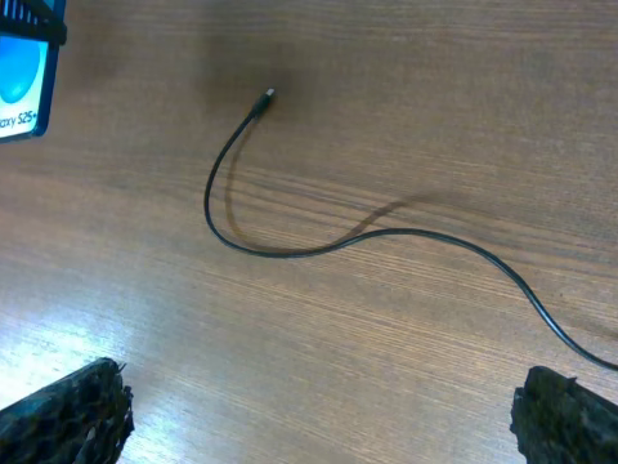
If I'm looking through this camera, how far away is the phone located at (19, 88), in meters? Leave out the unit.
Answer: 0.324
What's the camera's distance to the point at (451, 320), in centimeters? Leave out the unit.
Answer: 31.8
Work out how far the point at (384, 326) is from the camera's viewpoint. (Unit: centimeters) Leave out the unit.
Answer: 33.4
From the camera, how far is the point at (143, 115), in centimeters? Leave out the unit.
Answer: 44.7
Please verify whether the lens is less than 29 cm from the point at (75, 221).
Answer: No
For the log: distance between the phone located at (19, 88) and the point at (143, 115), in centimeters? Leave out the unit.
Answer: 13.2
